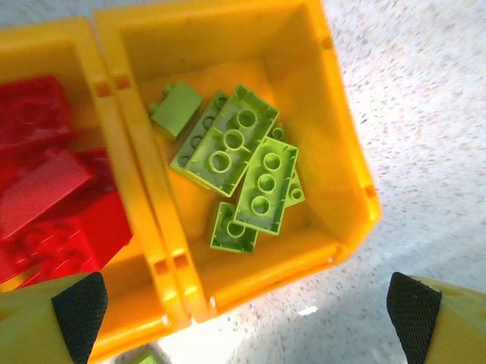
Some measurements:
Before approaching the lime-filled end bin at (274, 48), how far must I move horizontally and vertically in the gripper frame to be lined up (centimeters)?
Aligning the claw with the lime-filled end bin at (274, 48) in the gripper's own frame takes 1.8 centimeters to the right and 6.2 centimeters up.
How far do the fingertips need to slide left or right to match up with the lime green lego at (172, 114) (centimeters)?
Approximately 4.7 centimeters to the left.
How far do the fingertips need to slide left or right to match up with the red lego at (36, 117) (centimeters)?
Approximately 11.3 centimeters to the left.
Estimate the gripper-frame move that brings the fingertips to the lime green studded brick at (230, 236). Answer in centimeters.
It's 1.2 centimeters to the left, 5.4 centimeters down and 9.7 centimeters forward in the gripper's frame.
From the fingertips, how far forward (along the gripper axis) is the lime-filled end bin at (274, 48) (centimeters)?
Looks like 16.2 centimeters.
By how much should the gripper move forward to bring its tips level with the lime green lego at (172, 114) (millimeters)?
115 millimeters forward.
